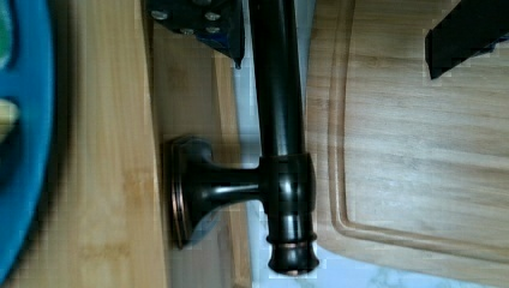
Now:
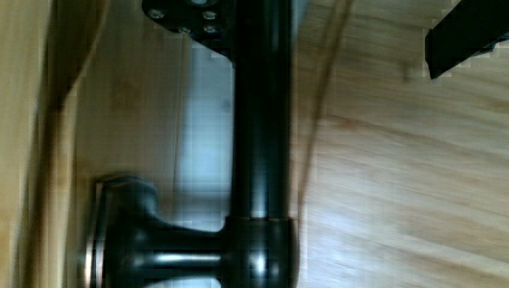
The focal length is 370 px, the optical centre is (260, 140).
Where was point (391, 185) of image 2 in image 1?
[419, 108]
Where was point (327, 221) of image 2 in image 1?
[365, 146]
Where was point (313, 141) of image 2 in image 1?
[345, 80]
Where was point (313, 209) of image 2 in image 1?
[354, 138]
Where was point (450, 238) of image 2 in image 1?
[476, 145]
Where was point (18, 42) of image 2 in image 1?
[125, 56]
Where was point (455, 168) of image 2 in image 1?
[476, 84]
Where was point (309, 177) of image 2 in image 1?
[346, 112]
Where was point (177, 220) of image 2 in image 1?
[243, 162]
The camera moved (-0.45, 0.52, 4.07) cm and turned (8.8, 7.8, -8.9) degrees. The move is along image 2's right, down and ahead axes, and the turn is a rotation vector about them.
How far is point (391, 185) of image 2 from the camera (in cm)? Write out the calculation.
Match in image 1: (419, 108)
Lens distortion: small
With the camera's turn undone = (419, 108) rotated by (-8.8, -7.8, 8.9) degrees = (361, 185)
Disparity in x = 361 - 391 = -30 px
Pixels from centre = 361 - 260 = 101 px
Depth = (focal length × move right - pixels from centre × move ahead) / disparity = (370 × (-0.45) - 101 × 4.07) / (-30) = (-166.5 - 411.07) / (-30) = -577.57 / (-30) = 19.3 cm
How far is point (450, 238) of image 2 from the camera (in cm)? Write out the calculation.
Match in image 1: (476, 145)
Lens distortion: small
With the camera's turn undone = (476, 145) rotated by (-8.8, -7.8, 8.9) degrees = (409, 228)
Disparity in x = 409 - 450 = -41 px
Pixels from centre = 409 - 260 = 149 px
Depth = (focal length × move right - pixels from centre × move ahead) / disparity = (370 × (-0.45) - 149 × 4.07) / (-41) = (-166.5 - 606.43) / (-41) = -772.93 / (-41) = 18.9 cm
